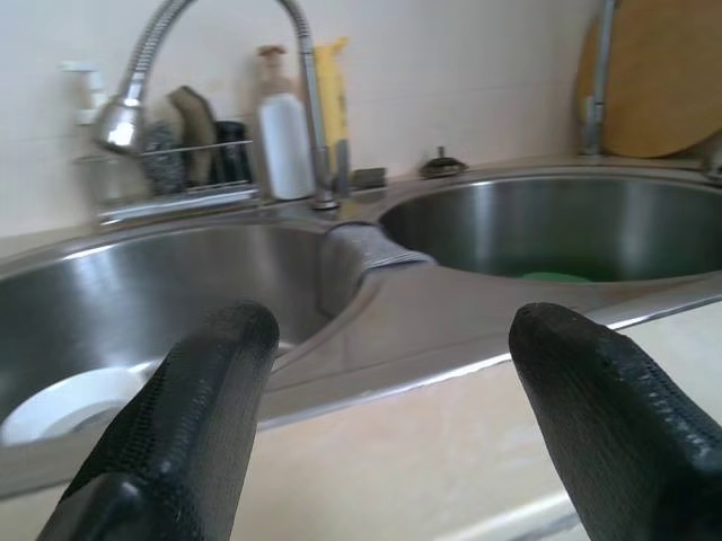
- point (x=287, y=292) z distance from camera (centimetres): 54.9
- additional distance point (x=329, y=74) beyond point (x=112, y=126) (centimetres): 24.5
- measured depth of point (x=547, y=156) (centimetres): 79.4
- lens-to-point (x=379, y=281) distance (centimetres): 34.3
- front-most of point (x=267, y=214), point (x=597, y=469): point (x=597, y=469)
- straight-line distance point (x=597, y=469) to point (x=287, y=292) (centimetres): 49.6
